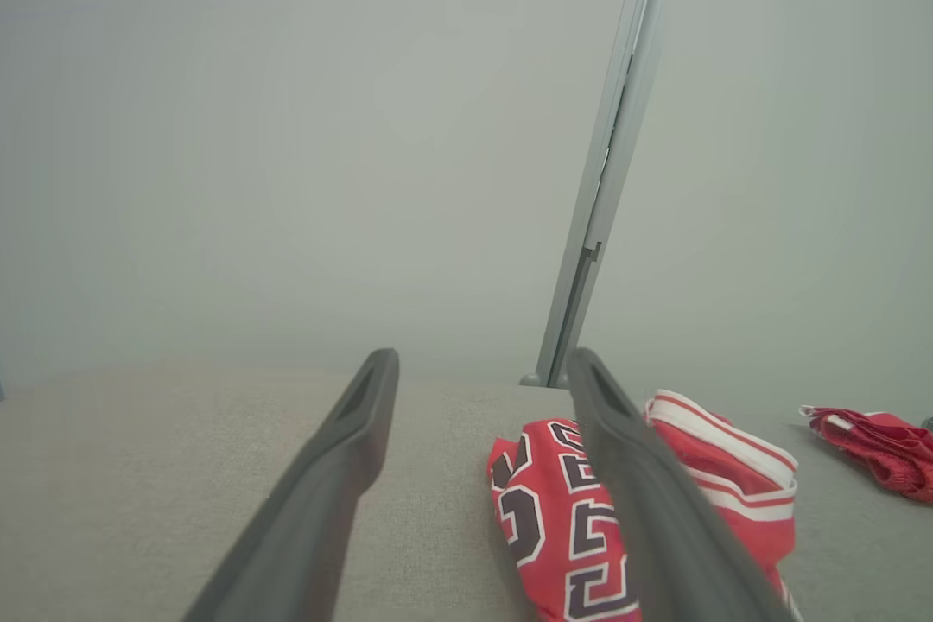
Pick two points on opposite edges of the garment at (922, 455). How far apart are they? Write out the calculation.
True size ~ 6.5 cm
Opposite edges: (905, 496), (932, 433)
Apparent size = sqrt((932 - 905)**2 + (496 - 433)**2) = 69 px
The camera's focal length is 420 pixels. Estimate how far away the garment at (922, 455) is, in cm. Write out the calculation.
Distance from the camera = focal length * true size / apparent size = 420 * 6.5 / 69 = 39.6 cm
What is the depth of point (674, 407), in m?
0.269
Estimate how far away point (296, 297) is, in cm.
68.9
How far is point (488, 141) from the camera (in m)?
0.636
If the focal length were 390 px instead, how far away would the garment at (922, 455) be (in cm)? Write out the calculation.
Distance from the camera = focal length * true size / apparent size = 390 * 6.5 / 69 = 36.7 cm
